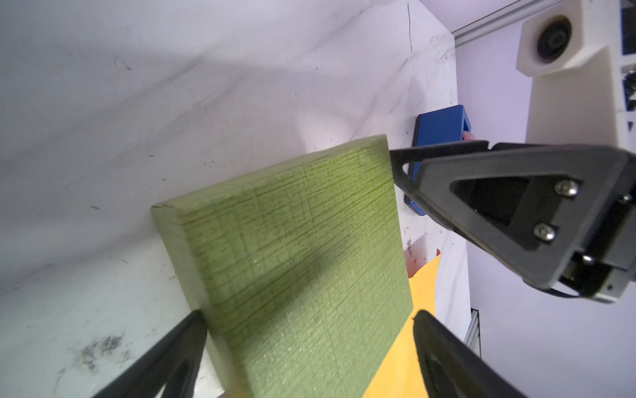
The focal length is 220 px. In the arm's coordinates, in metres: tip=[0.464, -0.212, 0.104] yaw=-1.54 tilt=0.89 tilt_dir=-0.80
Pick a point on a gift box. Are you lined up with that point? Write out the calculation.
Gift box: at (292, 257)
Going straight down, the gripper lands at: (303, 318)
Gap right in the image ≈ -0.008 m
Gap up in the image ≈ 0.026 m
Image right, in the arm's axes = (cos(yaw), sin(yaw)) = (cos(-1.54), sin(-1.54)) = (0.031, -1.000)
Image up, in the arm's axes = (-sin(yaw), cos(yaw)) = (1.000, 0.031)
Move = gap right × image right + gap up × image up = -0.008 × (0.031, -1.000) + 0.026 × (1.000, 0.031) = (0.026, 0.009) m
New position = tip + move = (0.464, -0.212) + (0.026, 0.009) = (0.490, -0.203) m
Distance to move = √(0.026² + 0.009²) = 0.028 m
Lined up (within 0.02 m)? 0.028 ≥ 0.02, so no
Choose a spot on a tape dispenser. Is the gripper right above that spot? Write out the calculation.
Tape dispenser: at (438, 126)
Going straight down, the gripper lands at: (303, 318)
Gap right in the image ≈ 0.306 m
Gap up in the image ≈ 0.171 m
Image right, in the arm's axes = (cos(yaw), sin(yaw)) = (cos(-1.54), sin(-1.54)) = (0.031, -1.000)
Image up, in the arm's axes = (-sin(yaw), cos(yaw)) = (1.000, 0.031)
Move = gap right × image right + gap up × image up = 0.306 × (0.031, -1.000) + 0.171 × (1.000, 0.031) = (0.180, -0.301) m
New position = tip + move = (0.464, -0.212) + (0.180, -0.301) = (0.644, -0.513) m
Distance to move = √(0.180² + (-0.301)²) = 0.351 m
Lined up (within 0.02 m)? 0.351 ≥ 0.02, so no
